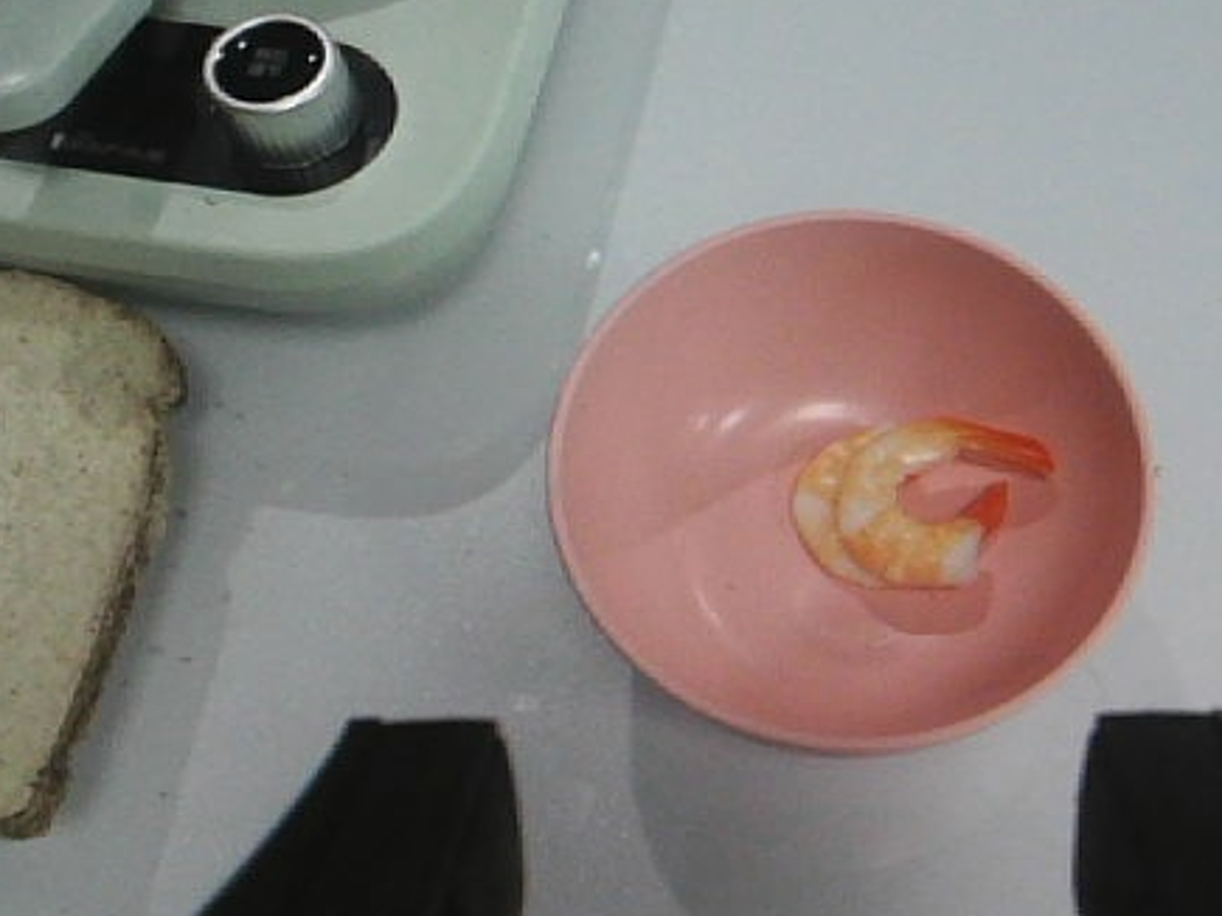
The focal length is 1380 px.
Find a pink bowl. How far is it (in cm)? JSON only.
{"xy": [790, 335], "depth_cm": 35.2}
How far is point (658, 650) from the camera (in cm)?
30.9
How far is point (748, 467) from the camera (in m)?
0.36
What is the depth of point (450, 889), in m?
0.09
